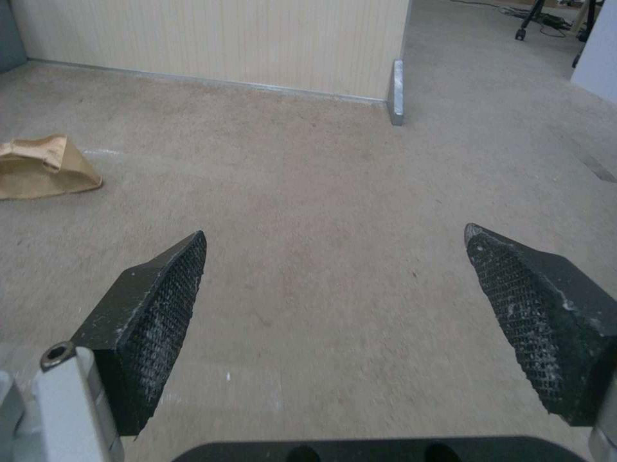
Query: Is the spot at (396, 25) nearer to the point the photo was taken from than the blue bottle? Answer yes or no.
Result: This photo doesn't show any blue bottle.
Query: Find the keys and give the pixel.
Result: I'd need a view that shows the keys, and this one doesn't.
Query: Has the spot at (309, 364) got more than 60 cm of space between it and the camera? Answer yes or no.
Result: no
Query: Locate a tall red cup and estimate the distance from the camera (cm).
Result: This photo doesn't show any tall red cup.
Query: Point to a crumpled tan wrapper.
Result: (42, 167)
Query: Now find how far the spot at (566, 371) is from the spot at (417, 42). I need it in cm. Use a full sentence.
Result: The distance from the spot at (417, 42) to the spot at (566, 371) is 183.2 cm.
